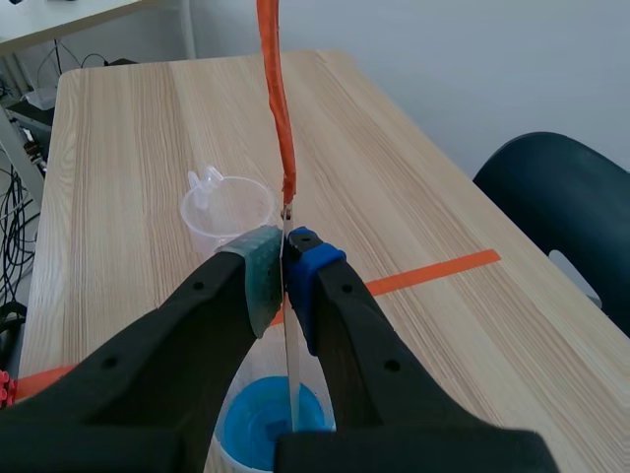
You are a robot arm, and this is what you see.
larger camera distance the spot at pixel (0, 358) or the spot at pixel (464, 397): the spot at pixel (0, 358)
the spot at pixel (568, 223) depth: 55.6 cm
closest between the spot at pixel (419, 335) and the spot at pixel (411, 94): the spot at pixel (419, 335)
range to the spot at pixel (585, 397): 37.3 cm
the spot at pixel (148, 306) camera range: 41.0 cm
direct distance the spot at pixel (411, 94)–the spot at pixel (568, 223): 66.1 cm
